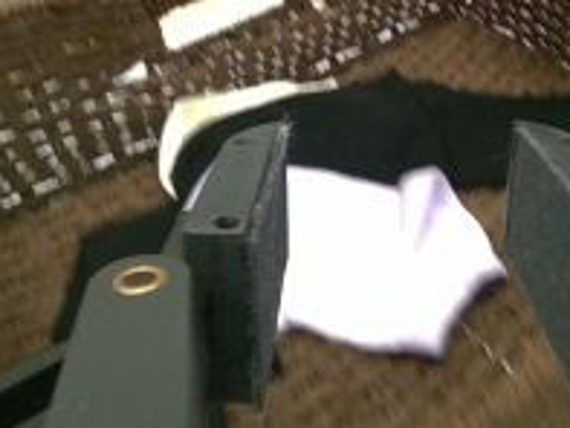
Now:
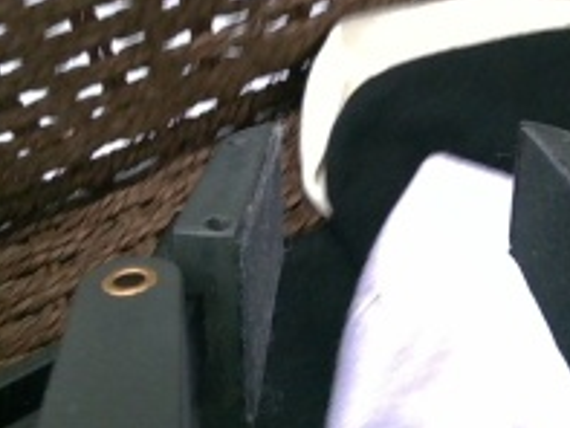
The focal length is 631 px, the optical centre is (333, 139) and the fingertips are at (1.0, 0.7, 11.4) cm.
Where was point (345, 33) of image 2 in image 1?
[184, 107]
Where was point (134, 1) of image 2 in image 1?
[61, 80]
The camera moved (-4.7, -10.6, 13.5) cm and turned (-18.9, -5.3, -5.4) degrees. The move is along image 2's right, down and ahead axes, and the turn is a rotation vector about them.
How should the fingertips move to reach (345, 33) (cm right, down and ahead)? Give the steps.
Match in image 1: (184, 107)
Lens distortion: small
With the camera's turn undone = (184, 107) rotated by (18.9, 5.3, 5.4) degrees = (250, -123)
Parallax in y = -123 − 33 = -156 px
Pixels from centre = -123 − 139 = -262 px
Depth = (focal length × move down − pixels from centre × move ahead) / parallax = (631 × (-10.6) − (-262) × 13.5) / (-156) = (-6688.6 − (-3537)) / (-156) = -3151.6 / (-156) = 20.2 cm
Right of the camera = (x − centre x) × depth / focal length = (345 − 333) × 20.2 / 631 = 0.4 cm
Down from the camera = (y − centre y) × depth / focal length = (33 − 139) × 20.2 / 631 = -3.4 cm
From the fingertips = (right, down, depth) − fingertips = (0.4, -3.4, 20.2) − (1.0, 0.7, 11.4) = (-0.6, -4.1, 8.8) cm
If I closed now, would that point be between the fingertips? no
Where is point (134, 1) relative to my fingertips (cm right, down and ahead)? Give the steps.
Match in image 1: (61, 80)
Lens distortion: small
With the camera's turn undone = (61, 80) rotated by (18.9, 5.3, 5.4) degrees = (123, -164)
Parallax in y = -164 − 1 = -165 px
Pixels from centre = -164 − 139 = -303 px
Depth = (focal length × move down − pixels from centre × move ahead) / parallax = (631 × (-10.6) − (-303) × 13.5) / (-165) = (-6688.6 − (-4090.5)) / (-165) = -2598.1 / (-165) = 15.7 cm
Right of the camera = (x − centre x) × depth / focal length = (134 − 333) × 15.7 / 631 = -5.0 cm
Down from the camera = (y − centre y) × depth / focal length = (1 − 139) × 15.7 / 631 = -3.4 cm
From the fingertips = (right, down, depth) − fingertips = (-5.0, -3.4, 15.7) − (1.0, 0.7, 11.4) = (-6.0, -4.1, 4.3) cm
If I closed now, would that point be between the fingertips? no
